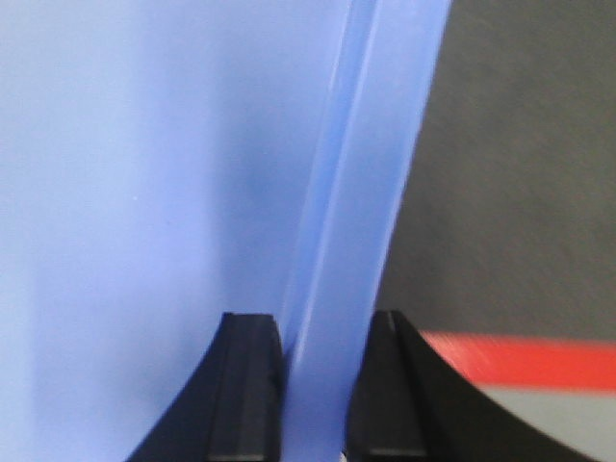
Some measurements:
> How long would a straight line from the point at <70, 342> to the point at <438, 430> be? Report lengths in m. Round it. Use a full sentence.
The point at <70, 342> and the point at <438, 430> are 0.13 m apart.
> If I'm looking through this camera, how far away is the point at <299, 330>? Report lengths in m. Round it. Use a full sentence.
The range from the camera to the point at <299, 330> is 0.10 m.
> Depth of the point at <159, 436> from the viewer? Report lengths in m. Round it. Use a full sentence.
From the viewpoint of this photo, the point at <159, 436> is 0.07 m away.
> From the camera, how far is the point at <70, 342>? Report lengths in m. Round it. Use a full sentence.
The range from the camera to the point at <70, 342> is 0.15 m.
> Tell me the distance from the camera to the point at <438, 430>. Report lengths in m. Round it. Use a full sentence.
Along the camera's viewing axis, the point at <438, 430> is 0.07 m out.
> Range to the point at <196, 128>? Report lengths in m. Round it. Use a full sentence.
From where the picture was taken, the point at <196, 128> is about 0.15 m away.
